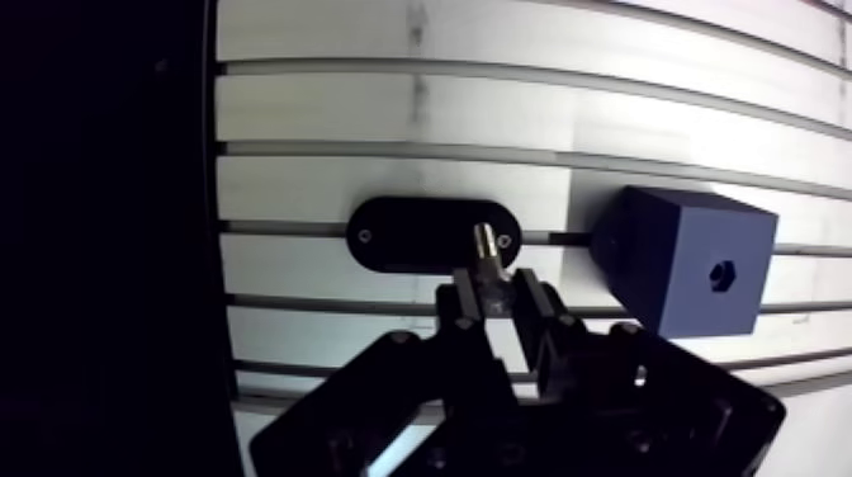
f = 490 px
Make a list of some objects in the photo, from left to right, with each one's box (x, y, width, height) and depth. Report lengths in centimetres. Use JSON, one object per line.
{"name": "black oval plate", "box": [346, 197, 175, 77], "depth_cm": 28.2}
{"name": "blue box", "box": [591, 186, 186, 151], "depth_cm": 22.7}

